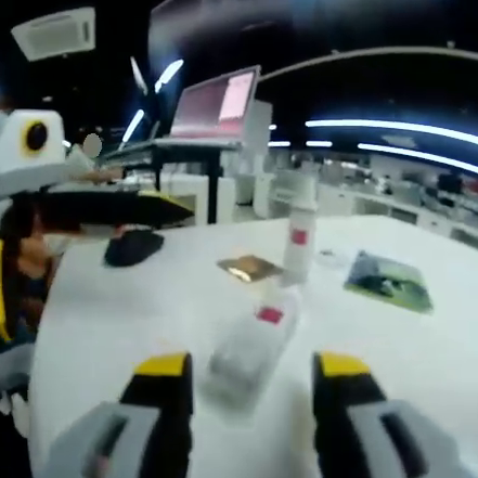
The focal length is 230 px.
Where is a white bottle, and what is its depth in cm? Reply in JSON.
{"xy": [302, 217], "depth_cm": 22.9}
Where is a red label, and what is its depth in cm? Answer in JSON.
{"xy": [271, 314], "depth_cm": 14.4}
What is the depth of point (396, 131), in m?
3.73
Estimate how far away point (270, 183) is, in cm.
348.9
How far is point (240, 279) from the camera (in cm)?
25.2
